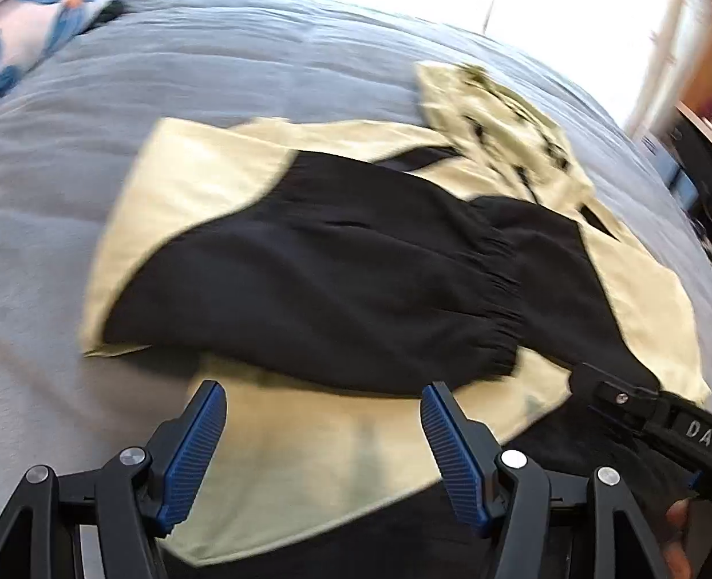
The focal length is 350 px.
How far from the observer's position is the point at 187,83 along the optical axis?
0.337m

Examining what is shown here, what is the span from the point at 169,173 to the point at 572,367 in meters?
0.313

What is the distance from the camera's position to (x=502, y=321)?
223mm

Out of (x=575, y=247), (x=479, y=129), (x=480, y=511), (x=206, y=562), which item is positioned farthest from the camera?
(x=479, y=129)

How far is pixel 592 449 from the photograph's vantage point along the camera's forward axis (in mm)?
191

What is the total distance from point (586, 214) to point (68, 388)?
0.539 m

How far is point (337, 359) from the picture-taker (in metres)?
0.175

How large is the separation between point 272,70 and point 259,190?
276 millimetres

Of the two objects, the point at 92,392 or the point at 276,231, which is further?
the point at 276,231

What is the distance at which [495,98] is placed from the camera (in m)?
0.469

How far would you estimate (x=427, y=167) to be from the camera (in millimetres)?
322

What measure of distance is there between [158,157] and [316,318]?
153mm

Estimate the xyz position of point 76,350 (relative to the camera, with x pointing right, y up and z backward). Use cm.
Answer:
(-15.7, -3.4, -15.1)

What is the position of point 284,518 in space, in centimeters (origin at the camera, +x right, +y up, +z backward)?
(-3.0, -10.2, -13.1)

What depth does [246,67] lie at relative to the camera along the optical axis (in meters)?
0.383

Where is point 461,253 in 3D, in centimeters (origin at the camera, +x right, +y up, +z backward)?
(7.6, 2.6, -24.6)

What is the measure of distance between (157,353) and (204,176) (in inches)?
4.66

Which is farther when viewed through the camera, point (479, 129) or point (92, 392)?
point (479, 129)

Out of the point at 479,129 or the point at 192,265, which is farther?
the point at 479,129

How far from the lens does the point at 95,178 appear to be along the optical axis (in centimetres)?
22.8

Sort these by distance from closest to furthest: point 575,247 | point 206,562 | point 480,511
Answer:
point 480,511 < point 206,562 < point 575,247

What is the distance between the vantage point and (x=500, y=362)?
0.673 ft

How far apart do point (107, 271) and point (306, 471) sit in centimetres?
13.8
